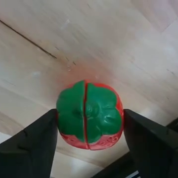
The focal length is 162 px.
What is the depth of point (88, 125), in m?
0.090
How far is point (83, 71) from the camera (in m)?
0.109
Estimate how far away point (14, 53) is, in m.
0.096
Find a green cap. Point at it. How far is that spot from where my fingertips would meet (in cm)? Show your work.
Where the fingertips would meet: pixel (94, 114), depth ≈ 10.9 cm
Green cap: pixel (89, 114), depth ≈ 9.0 cm
Ahead = object depth - fingertip depth = 9.0 - 10.9 = -1.9 cm
Right of the fingertips ≈ -0.4 cm
Down from the fingertips ≈ -0.3 cm
Total distance = sqrt(ahead^2 + right^2 + down^2) = sqrt((-1.9)^2 + (-0.4)^2 + (-0.3)^2) = 2.0 cm
